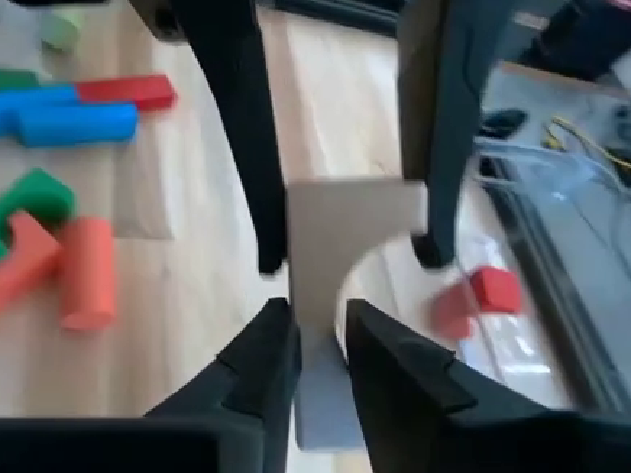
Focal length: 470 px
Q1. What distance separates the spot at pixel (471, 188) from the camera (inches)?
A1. Maybe 19.0 inches.

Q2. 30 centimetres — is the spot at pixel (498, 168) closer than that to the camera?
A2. No.

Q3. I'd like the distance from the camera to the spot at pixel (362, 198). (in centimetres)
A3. Maybe 10.3 centimetres.

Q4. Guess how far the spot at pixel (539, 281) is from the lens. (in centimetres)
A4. About 43.5 centimetres from the camera.

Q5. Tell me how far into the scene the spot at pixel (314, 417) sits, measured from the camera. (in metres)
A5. Looks like 0.107 metres.

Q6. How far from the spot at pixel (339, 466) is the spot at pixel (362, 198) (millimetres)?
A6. Looks like 237 millimetres.

